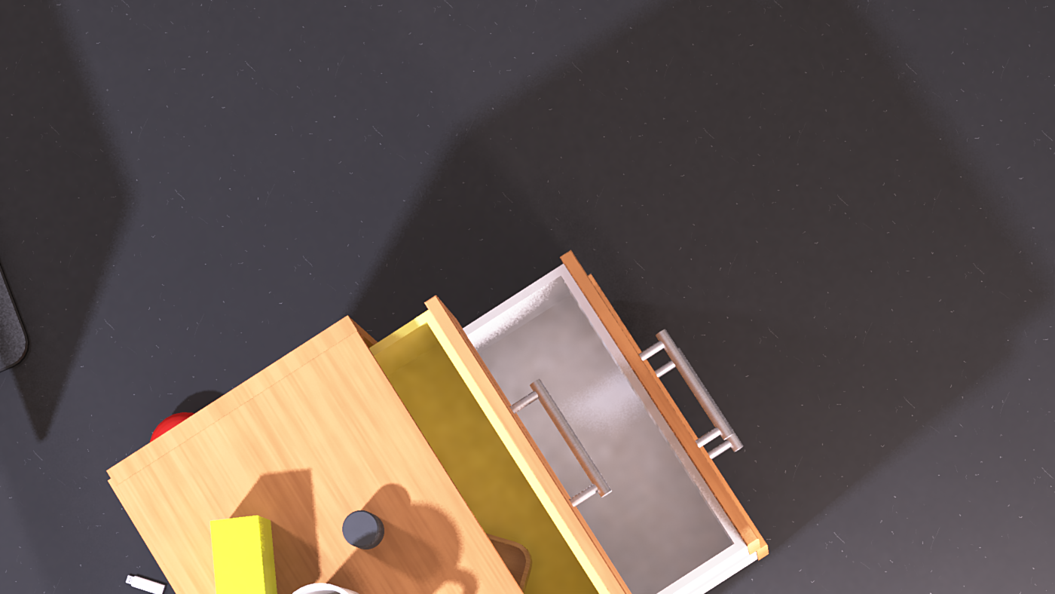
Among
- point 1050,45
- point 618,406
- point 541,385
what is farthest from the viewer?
point 1050,45

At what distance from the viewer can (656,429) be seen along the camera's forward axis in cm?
268.6

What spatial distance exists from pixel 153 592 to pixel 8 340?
0.308 metres

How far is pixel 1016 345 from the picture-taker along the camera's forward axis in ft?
9.362

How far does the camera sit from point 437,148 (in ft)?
9.641

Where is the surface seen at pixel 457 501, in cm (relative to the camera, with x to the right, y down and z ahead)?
(-5.9, 17.2, 235.4)

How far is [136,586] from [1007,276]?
3.117 ft

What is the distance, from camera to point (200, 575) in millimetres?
2365

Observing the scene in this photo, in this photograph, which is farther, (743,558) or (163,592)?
(163,592)

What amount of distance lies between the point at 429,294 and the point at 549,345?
0.814 ft

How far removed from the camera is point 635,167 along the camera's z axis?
2.916 m

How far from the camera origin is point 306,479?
7.772ft

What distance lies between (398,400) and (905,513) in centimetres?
69.1

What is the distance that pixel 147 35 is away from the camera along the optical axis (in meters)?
2.986

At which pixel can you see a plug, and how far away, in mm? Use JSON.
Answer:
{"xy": [145, 584], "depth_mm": 2892}

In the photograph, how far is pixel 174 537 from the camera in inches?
93.39

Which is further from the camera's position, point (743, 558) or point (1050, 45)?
point (1050, 45)

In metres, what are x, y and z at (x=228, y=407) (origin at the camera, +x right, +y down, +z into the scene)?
(-0.254, 0.094, 2.384)
